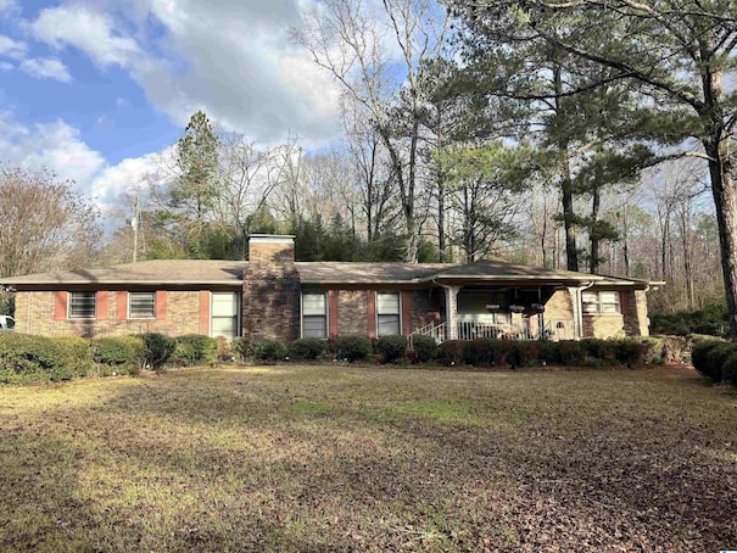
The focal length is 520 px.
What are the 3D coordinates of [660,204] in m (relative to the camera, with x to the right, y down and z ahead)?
(17.86, -4.43, 32.18)

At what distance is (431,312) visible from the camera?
17.7 m

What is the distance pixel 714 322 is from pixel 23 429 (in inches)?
980

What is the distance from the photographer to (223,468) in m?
4.53

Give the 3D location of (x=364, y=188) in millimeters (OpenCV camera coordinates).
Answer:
(-227, -5387, 31814)

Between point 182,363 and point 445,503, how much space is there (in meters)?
10.6

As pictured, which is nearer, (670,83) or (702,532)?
(702,532)

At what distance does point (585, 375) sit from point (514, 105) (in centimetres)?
724

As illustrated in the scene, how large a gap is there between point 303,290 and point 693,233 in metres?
26.3

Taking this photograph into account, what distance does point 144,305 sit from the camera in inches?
639

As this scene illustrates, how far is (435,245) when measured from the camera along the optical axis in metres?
28.7

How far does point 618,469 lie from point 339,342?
33.9 ft

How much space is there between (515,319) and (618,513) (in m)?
14.7

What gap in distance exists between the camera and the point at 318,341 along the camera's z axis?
1458cm

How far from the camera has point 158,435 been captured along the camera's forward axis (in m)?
5.72

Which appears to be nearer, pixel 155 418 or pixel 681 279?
pixel 155 418

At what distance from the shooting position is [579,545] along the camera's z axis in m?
3.10

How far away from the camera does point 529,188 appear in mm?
14127

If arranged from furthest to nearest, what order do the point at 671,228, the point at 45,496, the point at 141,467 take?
the point at 671,228
the point at 141,467
the point at 45,496

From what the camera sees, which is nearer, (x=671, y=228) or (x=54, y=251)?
(x=54, y=251)

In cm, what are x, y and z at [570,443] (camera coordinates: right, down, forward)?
(207, 172, 542)

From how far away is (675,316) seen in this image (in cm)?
2451

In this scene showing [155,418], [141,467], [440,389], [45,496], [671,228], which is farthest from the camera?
[671,228]
